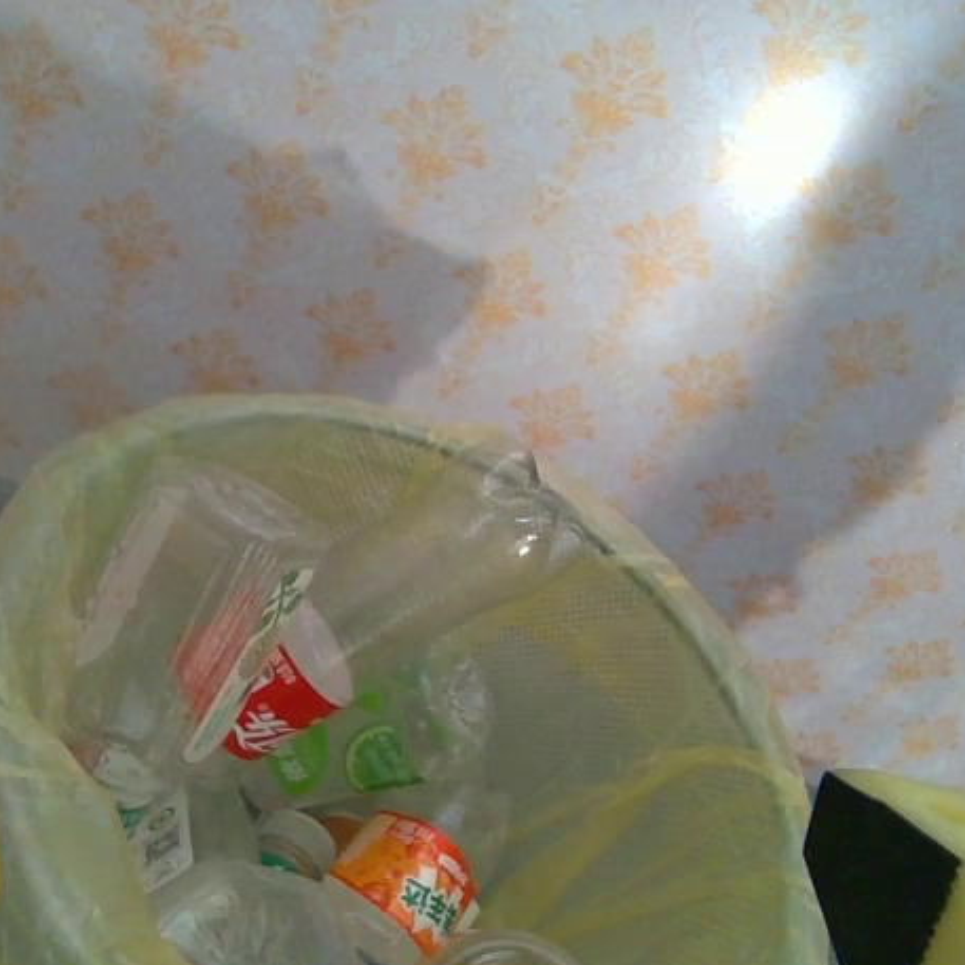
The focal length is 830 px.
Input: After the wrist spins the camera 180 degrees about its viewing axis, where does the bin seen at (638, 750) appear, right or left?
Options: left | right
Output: left
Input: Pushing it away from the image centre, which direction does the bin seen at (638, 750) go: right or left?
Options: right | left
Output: right
